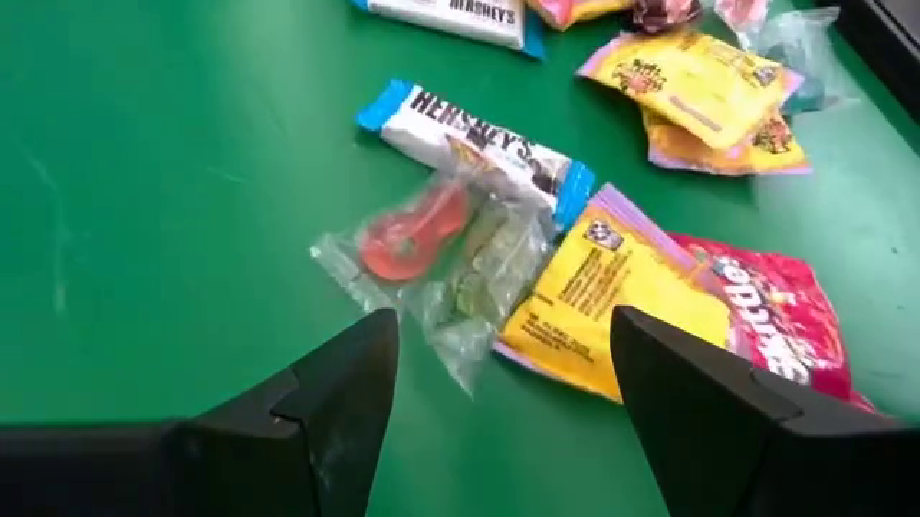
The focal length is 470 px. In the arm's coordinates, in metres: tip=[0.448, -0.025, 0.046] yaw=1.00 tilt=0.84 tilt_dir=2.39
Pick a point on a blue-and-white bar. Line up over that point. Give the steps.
Blue-and-white bar: at (475, 144)
Spot straight below the gripper: (463, 377)
Error right in the image ≈ 0.004 m
Error up in the image ≈ 0.087 m
Image right, in the arm's axes = (cos(yaw), sin(yaw)) = (cos(1.00), sin(1.00)) = (0.540, 0.841)
Image up, in the arm's axes = (-sin(yaw), cos(yaw)) = (-0.841, 0.540)
Move = error right × image right + error up × image up = 0.004 × (0.540, 0.841) + 0.087 × (-0.841, 0.540) = (-0.071, 0.050) m
New position = tip + move = (0.448, -0.025) + (-0.071, 0.050) = (0.377, 0.025) m
Distance to move = √((-0.071)² + 0.050²) = 0.087 m
Lined up before the move (within 0.02 m)? 0.087 ≥ 0.02, so no
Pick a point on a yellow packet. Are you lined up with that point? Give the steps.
Yellow packet: at (590, 293)
Spot straight below the gripper: (463, 377)
Error right in the image ≈ 0.039 m
Error up in the image ≈ 0.025 m
Image right, in the arm's axes = (cos(yaw), sin(yaw)) = (cos(1.00), sin(1.00)) = (0.540, 0.841)
Image up, in the arm's axes = (-sin(yaw), cos(yaw)) = (-0.841, 0.540)
Move = error right × image right + error up × image up = 0.039 × (0.540, 0.841) + 0.025 × (-0.841, 0.540) = (0.000, 0.046) m
New position = tip + move = (0.448, -0.025) + (0.000, 0.046) = (0.448, 0.021) m
Distance to move = √(0.000² + 0.046²) = 0.046 m
Lined up (within 0.02 m)? 0.046 ≥ 0.02, so no
